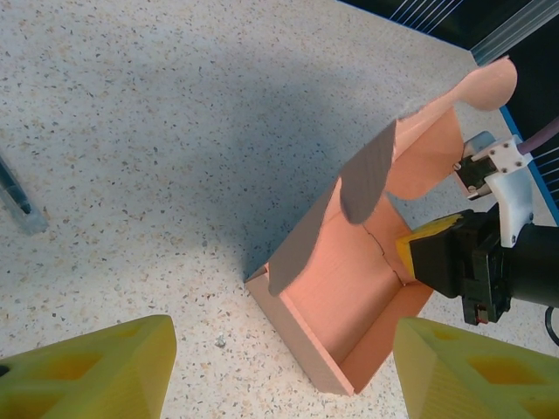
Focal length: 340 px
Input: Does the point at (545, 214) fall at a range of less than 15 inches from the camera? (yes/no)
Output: No.
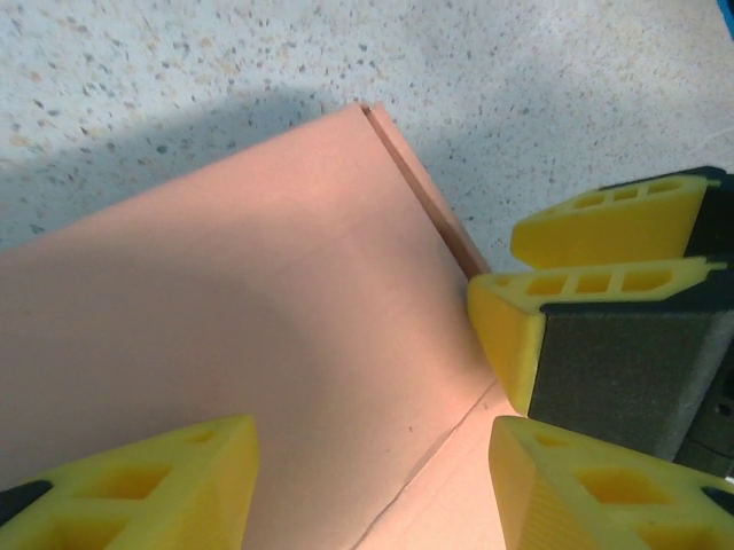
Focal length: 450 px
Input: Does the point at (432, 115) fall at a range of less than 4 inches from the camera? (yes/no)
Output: No.
